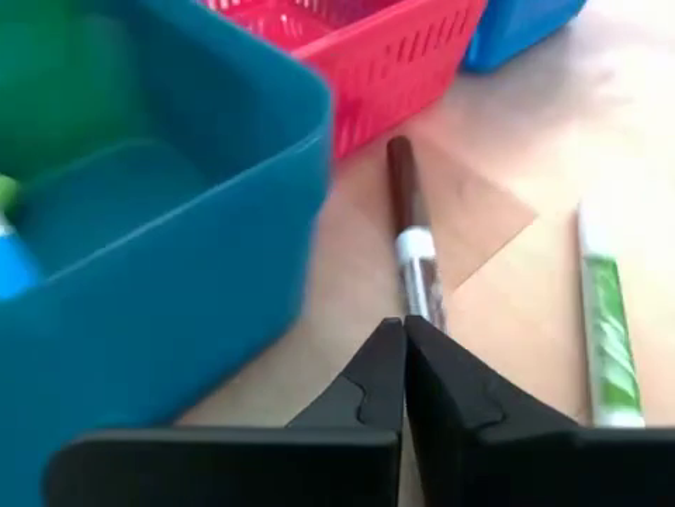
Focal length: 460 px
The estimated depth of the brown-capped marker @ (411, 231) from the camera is 14 centimetres.
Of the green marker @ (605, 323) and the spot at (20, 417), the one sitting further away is the green marker @ (605, 323).
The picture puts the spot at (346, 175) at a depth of 17 centimetres.
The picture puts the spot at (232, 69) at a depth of 12 centimetres.
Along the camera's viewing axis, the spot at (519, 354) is 12 centimetres out.
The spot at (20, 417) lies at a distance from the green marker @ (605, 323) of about 13 centimetres.
